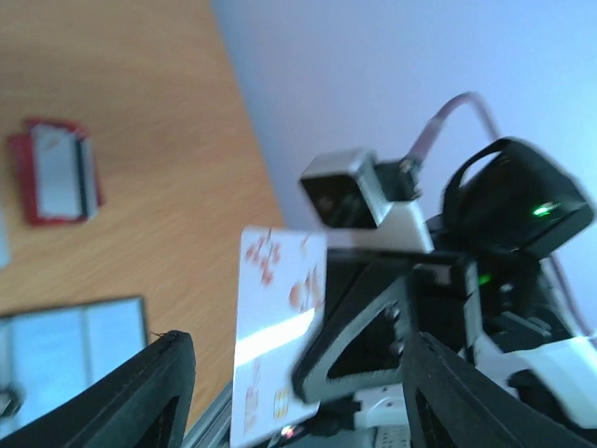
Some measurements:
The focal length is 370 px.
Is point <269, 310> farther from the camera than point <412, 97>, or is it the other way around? point <412, 97>
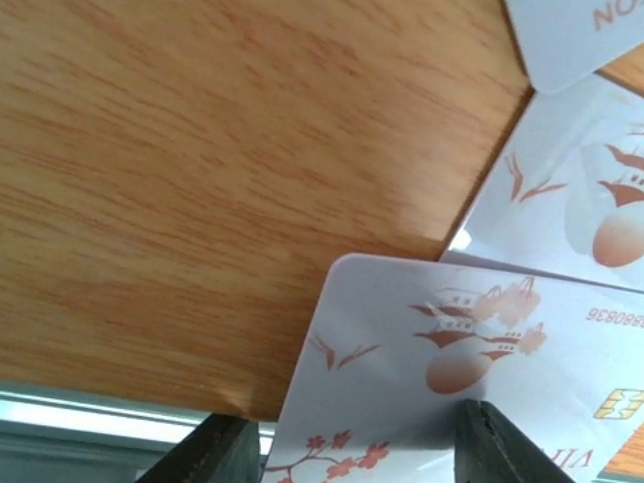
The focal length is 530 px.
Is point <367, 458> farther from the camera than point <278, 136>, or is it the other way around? point <367, 458>
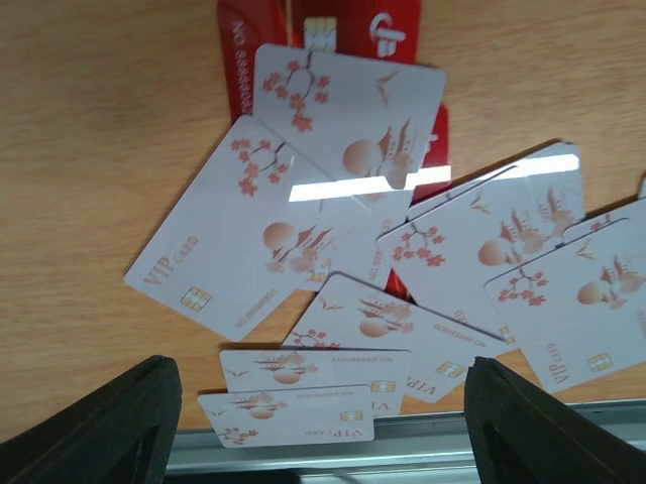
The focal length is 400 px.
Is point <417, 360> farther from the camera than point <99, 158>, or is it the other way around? point <417, 360>
